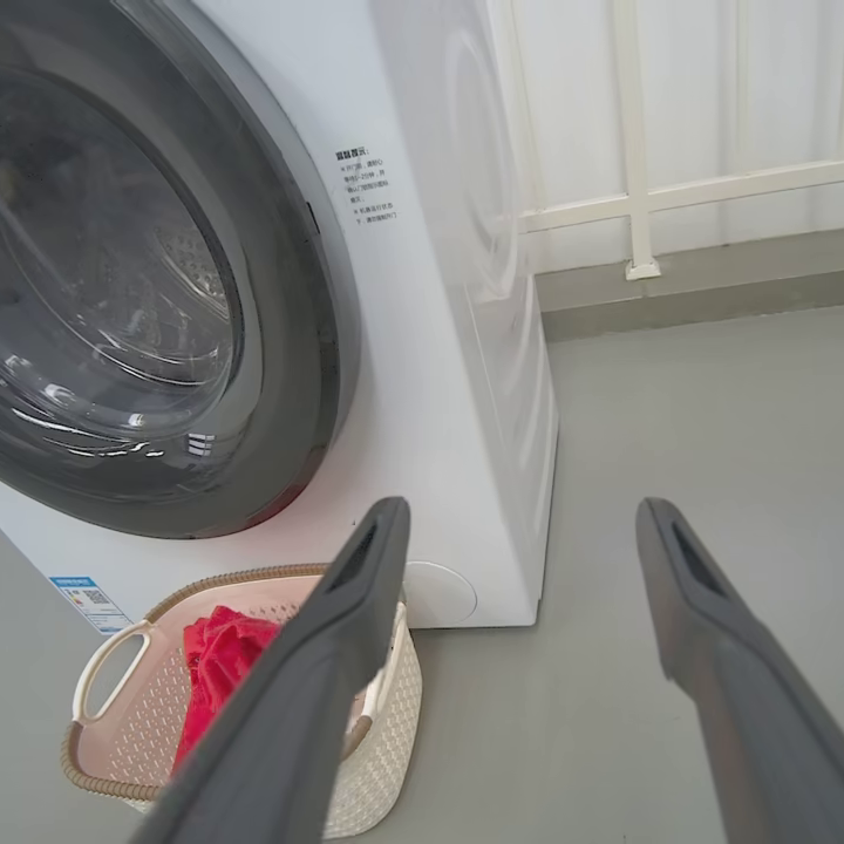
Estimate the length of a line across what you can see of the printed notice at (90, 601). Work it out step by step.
Physical span ≈ 9.3 cm
Opposite edges: (68, 577), (117, 630)
Apparent span = √((117 - 68)² + (630 - 577)²) = 72 px
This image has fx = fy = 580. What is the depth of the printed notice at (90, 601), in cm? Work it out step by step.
Depth = focal length × physical span / apparent span = 580 × 9.3 / 72 = 74.9 cm
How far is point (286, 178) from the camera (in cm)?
35.2
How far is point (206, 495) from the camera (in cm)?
51.5
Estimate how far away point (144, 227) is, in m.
0.449
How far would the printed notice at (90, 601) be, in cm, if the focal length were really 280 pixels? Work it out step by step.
Depth = focal length × physical span / apparent span = 280 × 9.3 / 72 = 36.2 cm
